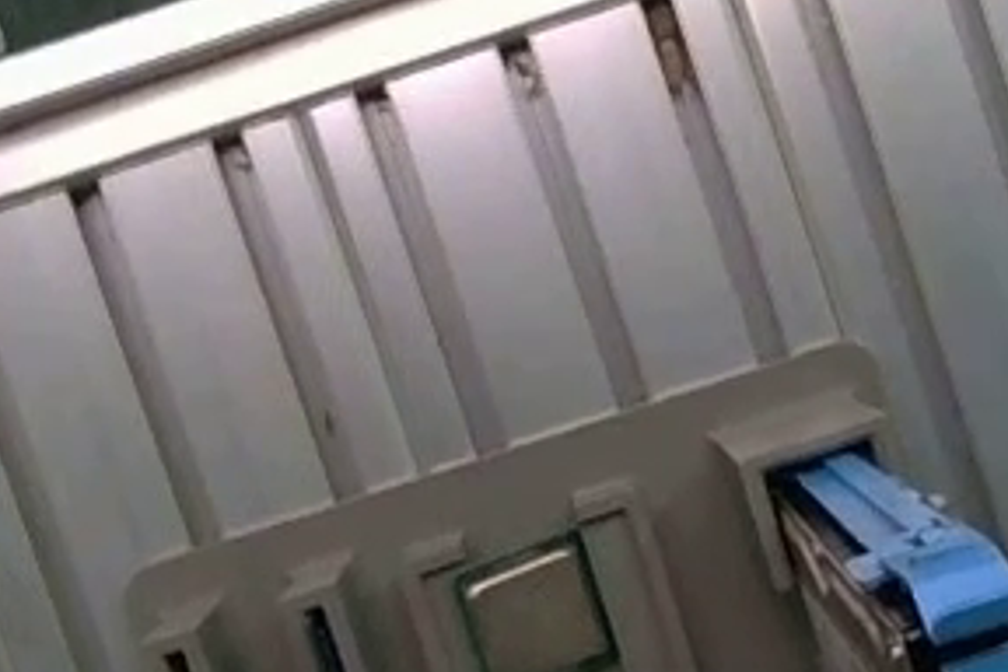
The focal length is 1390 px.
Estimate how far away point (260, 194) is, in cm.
37.1
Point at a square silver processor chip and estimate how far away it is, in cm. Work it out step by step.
Position in the image: (537, 621)
Endpoints: (474, 646), (597, 605)
Span in the image = sqrt((597 - 474)**2 + (646 - 605)**2) = 130 px
Actual span ~ 3.3 cm
Depth = focal length * actual span / span in the image = 1390 * 3.3 / 130 = 35.3 cm
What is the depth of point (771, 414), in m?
0.367
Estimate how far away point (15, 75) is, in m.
0.364
